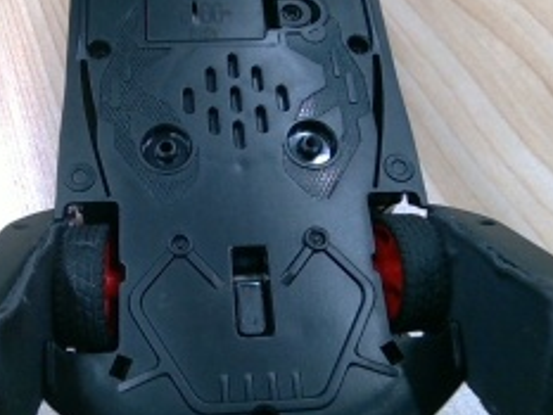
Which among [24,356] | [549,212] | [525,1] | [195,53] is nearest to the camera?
[24,356]

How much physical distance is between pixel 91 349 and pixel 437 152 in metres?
0.100

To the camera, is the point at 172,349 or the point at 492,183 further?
the point at 492,183

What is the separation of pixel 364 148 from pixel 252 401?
1.84 inches

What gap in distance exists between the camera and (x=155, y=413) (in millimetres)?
72

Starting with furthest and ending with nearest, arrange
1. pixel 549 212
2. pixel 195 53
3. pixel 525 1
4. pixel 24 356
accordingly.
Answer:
pixel 525 1 > pixel 549 212 > pixel 195 53 > pixel 24 356

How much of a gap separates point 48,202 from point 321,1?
0.259 ft

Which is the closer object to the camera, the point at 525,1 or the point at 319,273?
the point at 319,273

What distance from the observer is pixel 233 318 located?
79mm

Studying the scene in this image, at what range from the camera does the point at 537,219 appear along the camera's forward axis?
134mm

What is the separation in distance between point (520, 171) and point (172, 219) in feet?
0.318

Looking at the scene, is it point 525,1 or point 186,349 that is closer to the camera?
point 186,349

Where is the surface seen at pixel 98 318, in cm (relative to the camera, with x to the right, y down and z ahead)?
(-2.7, 1.7, 7.6)

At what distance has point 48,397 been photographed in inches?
2.90

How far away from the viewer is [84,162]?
3.35 inches

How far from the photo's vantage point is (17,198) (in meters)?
0.122

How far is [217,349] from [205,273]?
12mm

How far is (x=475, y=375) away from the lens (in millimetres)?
81

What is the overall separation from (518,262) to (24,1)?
0.150 meters

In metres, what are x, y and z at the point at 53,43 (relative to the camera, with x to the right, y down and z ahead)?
(-0.065, -0.048, 0.143)

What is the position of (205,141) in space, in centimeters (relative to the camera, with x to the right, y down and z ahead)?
(-1.3, -1.2, 8.9)

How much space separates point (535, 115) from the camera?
0.148 meters

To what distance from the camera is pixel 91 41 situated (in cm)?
9.4
